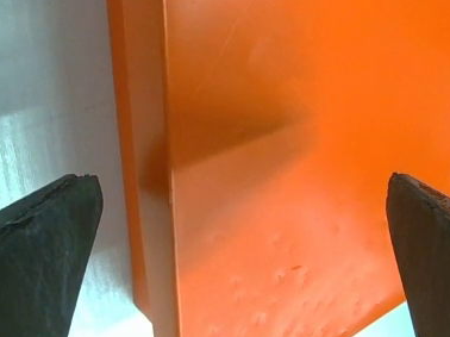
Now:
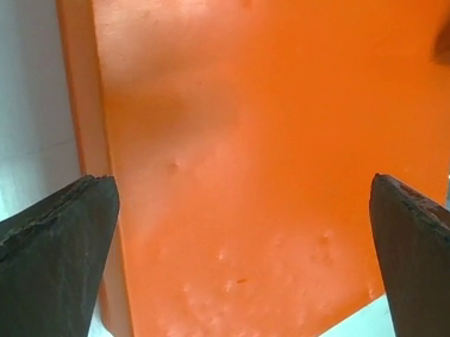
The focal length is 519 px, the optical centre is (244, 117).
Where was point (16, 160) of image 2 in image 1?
[71, 116]
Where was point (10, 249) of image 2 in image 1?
on the gripper
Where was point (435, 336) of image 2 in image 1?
on the gripper
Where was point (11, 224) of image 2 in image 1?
on the gripper
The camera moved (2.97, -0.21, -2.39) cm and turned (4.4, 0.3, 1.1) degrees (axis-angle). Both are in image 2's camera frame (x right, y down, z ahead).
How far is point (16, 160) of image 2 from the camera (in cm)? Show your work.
Match in image 1: (71, 116)
Lens distortion: small
Without the rotation = (71, 116) rotated by (-4.4, -0.3, -1.1) degrees = (68, 159)
Parallax in x = 68 - 16 = 52 px
Pixels from centre = 68 - 244 = -176 px
Depth = (focal length * move right - pixels from centre * move ahead) / parallax = (519 * 2.97 - (-176) * (-2.39)) / 52 = (1541.43 - 420.64) / 52 = 1120.79 / 52 = 21.6 cm
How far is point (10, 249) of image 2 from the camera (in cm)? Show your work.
Match in image 1: it moves with the camera, so can't triangulate
Depth ≈ 8.9 cm
